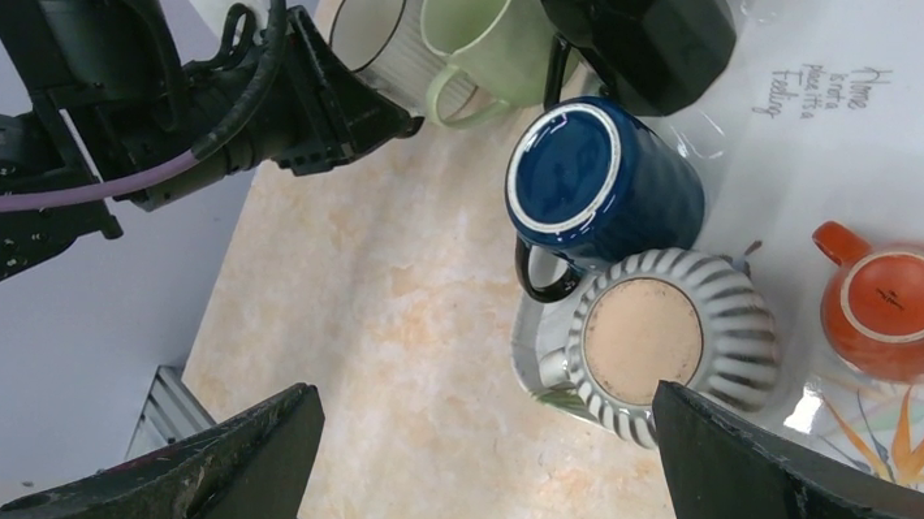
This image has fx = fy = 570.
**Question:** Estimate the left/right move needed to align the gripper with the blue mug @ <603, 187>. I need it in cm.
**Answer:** Right 5.4 cm.

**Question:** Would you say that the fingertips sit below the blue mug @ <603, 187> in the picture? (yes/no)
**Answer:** Yes.

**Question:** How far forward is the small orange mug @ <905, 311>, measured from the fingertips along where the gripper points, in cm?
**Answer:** 6.2 cm.

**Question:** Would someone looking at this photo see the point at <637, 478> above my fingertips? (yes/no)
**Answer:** No.

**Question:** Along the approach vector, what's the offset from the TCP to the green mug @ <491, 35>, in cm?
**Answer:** 28.4 cm.

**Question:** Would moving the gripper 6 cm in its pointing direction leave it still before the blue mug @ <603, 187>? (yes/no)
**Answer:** Yes.

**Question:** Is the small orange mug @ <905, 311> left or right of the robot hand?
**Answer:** Right.

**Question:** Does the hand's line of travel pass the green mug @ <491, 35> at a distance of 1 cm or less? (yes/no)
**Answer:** No.

